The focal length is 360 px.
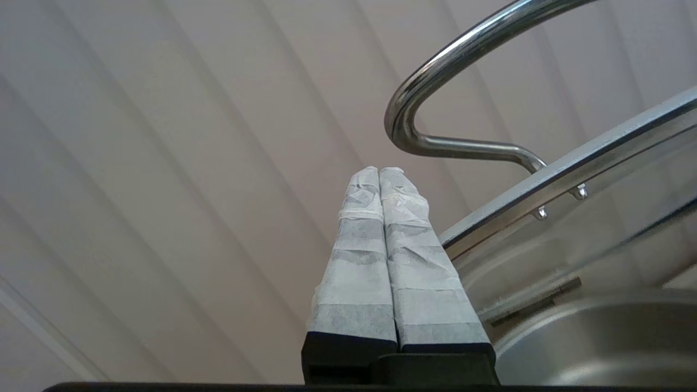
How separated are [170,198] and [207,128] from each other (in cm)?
7.4

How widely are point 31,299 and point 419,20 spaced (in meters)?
0.440

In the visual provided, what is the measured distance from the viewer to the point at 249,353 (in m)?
0.388

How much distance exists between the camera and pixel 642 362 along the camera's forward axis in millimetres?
316

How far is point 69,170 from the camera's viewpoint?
306 mm

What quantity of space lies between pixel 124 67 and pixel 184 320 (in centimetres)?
24.5

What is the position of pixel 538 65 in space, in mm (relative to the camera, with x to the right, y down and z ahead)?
(173, -124, 321)

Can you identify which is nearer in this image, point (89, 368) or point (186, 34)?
point (186, 34)

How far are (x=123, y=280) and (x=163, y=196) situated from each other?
0.097m

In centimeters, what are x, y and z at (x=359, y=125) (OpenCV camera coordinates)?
(0.9, -6.9, 32.3)

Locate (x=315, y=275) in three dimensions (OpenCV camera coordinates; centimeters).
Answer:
(-3.6, 7.8, 37.1)

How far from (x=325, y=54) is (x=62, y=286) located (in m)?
0.328

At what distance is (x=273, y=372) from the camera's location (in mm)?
404

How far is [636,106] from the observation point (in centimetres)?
34.5

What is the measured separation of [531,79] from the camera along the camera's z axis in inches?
12.79

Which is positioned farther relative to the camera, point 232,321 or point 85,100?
point 232,321

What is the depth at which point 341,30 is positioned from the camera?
29.6cm

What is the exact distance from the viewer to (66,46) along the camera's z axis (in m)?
0.280

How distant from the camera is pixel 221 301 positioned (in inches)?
14.23

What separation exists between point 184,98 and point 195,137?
0.033 meters
